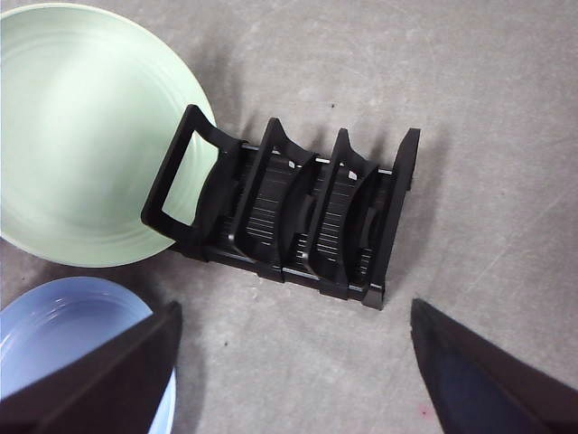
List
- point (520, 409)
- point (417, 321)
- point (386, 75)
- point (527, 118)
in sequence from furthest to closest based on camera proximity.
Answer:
point (386, 75) > point (527, 118) > point (417, 321) > point (520, 409)

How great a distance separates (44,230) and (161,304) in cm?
11.0

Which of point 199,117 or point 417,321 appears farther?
point 199,117

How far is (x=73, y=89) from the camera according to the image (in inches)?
12.69

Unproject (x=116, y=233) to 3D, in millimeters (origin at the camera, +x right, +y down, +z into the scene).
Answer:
(-146, 14, 330)

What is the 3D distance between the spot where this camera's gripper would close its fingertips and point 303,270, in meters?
0.202

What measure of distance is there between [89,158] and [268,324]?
0.197 metres

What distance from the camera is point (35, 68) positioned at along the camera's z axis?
0.299 m

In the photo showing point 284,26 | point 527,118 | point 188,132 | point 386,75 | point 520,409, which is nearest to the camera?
point 520,409

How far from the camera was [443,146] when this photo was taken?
1.176 feet

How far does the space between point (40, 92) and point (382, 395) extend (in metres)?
0.339

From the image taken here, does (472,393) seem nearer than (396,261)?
Yes

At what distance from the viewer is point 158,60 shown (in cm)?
35.1

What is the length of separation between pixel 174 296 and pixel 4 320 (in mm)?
153

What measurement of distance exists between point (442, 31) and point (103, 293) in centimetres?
40.0

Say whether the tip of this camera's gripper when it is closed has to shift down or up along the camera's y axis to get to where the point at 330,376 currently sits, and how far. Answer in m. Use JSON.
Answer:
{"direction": "down", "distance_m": 0.092}

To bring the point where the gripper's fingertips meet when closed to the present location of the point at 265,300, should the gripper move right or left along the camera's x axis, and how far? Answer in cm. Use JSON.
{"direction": "left", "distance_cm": 2.7}

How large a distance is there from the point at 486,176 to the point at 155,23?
395mm

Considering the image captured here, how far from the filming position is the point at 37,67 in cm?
30.0

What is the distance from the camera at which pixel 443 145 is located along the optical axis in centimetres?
35.8

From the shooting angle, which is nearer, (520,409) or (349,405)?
(520,409)

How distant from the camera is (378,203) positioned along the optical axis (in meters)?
0.339

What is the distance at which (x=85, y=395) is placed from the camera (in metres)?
0.076

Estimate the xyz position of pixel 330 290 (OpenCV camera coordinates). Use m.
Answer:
(0.028, 0.059, 0.322)

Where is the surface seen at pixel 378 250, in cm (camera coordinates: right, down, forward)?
(5.3, 2.2, 25.9)

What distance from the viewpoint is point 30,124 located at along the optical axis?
0.304 m

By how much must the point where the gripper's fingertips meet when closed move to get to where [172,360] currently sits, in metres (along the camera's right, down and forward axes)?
(-0.035, 0.011, -0.009)
